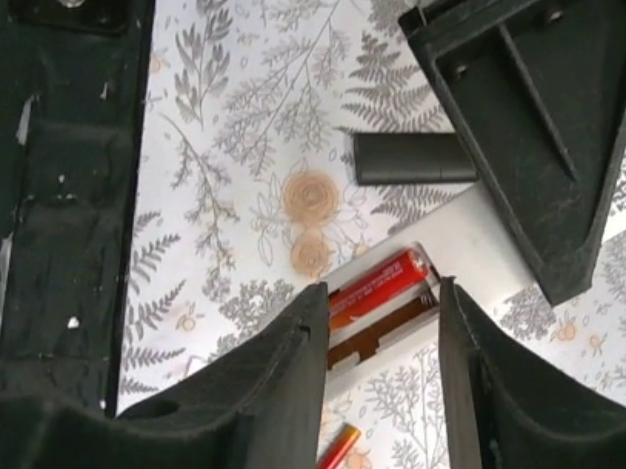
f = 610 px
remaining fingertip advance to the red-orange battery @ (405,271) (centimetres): 2.3
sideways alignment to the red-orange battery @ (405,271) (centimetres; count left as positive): -0.6
